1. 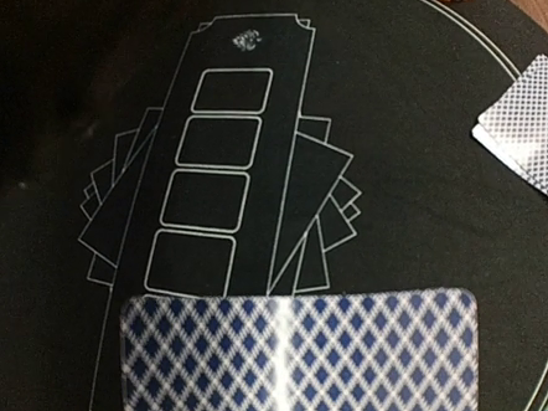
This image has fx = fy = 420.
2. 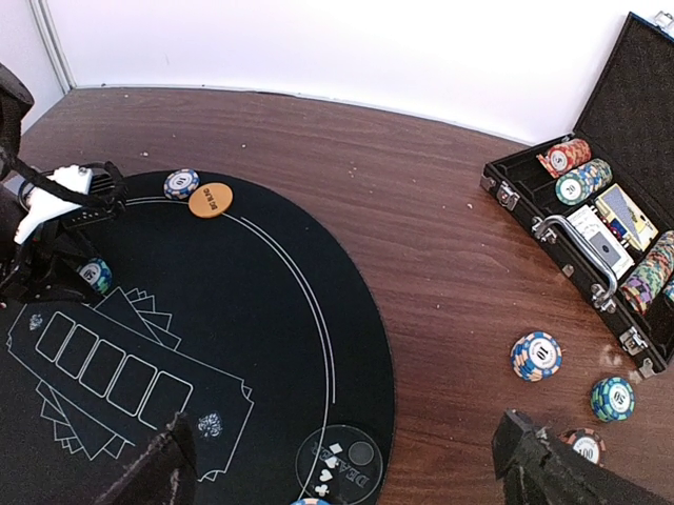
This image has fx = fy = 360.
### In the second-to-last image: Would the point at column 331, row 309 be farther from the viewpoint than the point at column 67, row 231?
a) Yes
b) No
b)

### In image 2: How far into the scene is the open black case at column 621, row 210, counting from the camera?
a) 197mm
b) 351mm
b)

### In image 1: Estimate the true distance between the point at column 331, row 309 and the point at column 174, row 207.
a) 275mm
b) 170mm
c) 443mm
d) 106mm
b)

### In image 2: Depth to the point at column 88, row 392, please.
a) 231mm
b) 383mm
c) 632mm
a)

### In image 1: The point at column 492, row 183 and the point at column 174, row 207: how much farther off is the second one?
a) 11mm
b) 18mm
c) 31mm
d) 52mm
c)

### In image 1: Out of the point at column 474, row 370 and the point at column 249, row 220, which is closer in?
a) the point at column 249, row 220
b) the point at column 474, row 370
b)

